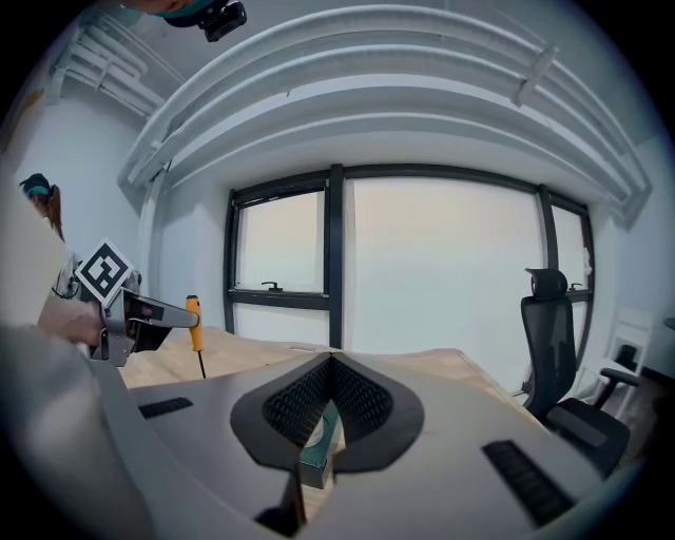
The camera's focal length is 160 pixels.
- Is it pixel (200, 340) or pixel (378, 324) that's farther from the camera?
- pixel (378, 324)
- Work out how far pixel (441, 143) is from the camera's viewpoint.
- 61.7 centimeters
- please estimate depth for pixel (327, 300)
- 93.9 centimeters
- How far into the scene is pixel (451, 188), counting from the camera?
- 83.7 centimeters
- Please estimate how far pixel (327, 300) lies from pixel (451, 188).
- 108.9 centimeters
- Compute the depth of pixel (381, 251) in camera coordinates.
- 93.7 centimeters
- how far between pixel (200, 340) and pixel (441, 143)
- 119.8 centimeters
